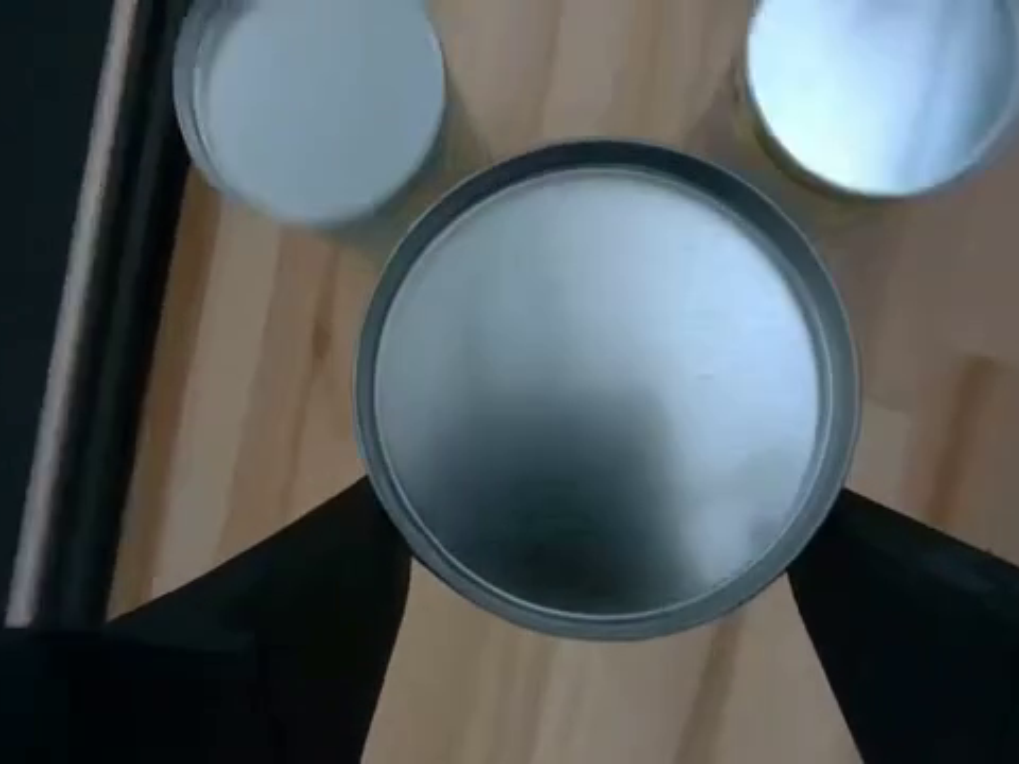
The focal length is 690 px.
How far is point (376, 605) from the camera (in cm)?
8.6
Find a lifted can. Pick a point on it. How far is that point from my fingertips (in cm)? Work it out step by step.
Where the fingertips would meet: at (611, 508), depth ≈ 11.0 cm
Lifted can: at (608, 383), depth ≈ 9.3 cm
Ahead = object depth - fingertip depth = 9.3 - 11.0 = -1.7 cm
Right of the fingertips ≈ -0.2 cm
Down from the fingertips ≈ -2.0 cm
Straight-line distance = sqrt(ahead^2 + right^2 + down^2) = sqrt((-1.7)^2 + (-0.2)^2 + (-2.0)^2) = 2.6 cm
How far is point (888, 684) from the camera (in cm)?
7.9
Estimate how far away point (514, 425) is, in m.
0.092
